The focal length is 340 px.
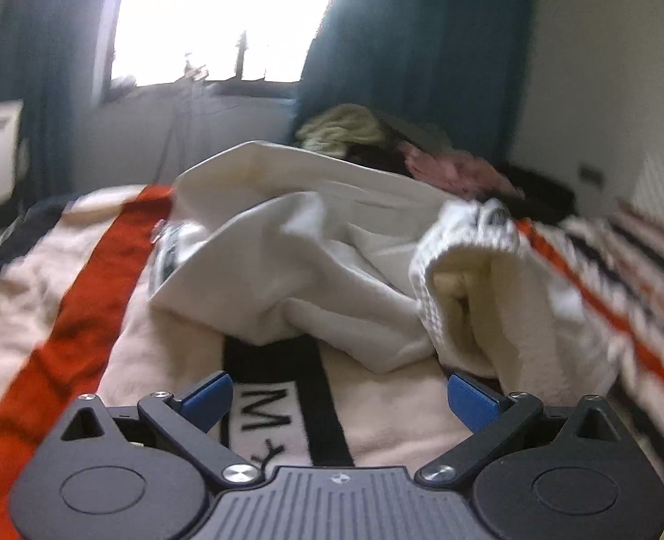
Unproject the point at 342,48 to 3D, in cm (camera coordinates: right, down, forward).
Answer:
(4.1, -108.9, 140.6)

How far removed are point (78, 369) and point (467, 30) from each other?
7.137 ft

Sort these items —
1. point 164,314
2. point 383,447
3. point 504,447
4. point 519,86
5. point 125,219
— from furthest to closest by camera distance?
point 519,86 → point 125,219 → point 164,314 → point 383,447 → point 504,447

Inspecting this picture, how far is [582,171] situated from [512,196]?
643 mm

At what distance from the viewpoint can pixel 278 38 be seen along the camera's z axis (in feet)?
4.87

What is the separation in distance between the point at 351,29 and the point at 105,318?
1678 millimetres

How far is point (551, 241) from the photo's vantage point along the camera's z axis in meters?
0.71

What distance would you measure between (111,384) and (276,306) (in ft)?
0.53

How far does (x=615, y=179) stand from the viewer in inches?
46.49

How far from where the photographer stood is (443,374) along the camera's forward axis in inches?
11.44

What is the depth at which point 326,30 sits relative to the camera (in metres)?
1.34

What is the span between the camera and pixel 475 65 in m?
1.60

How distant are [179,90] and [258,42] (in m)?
0.56

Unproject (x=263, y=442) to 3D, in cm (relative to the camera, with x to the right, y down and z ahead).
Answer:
(-4.7, 11.3, 20.0)

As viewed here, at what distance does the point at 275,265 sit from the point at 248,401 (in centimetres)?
13.2

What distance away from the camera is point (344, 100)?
1.53 m

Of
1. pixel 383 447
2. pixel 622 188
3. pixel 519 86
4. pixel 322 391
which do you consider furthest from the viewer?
pixel 519 86

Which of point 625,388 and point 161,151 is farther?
point 161,151

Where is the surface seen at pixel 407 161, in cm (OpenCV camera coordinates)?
(31.3, -45.5, 134.4)

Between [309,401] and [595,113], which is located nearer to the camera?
[309,401]

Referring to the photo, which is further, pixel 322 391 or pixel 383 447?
pixel 322 391

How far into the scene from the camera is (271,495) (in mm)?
51

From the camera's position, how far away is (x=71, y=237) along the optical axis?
398 mm
